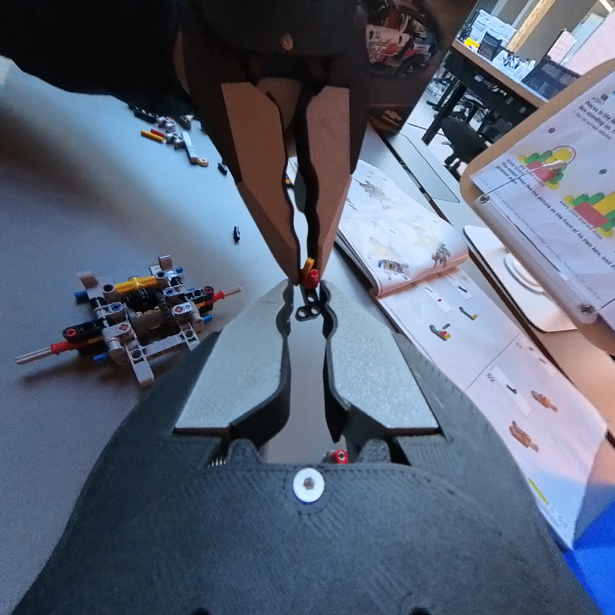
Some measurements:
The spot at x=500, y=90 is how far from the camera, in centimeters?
154.6 centimeters
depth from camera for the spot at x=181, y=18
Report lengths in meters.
0.107 meters
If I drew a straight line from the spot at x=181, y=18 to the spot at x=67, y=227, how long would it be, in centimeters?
18.2 centimeters
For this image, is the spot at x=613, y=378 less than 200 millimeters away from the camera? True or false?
false
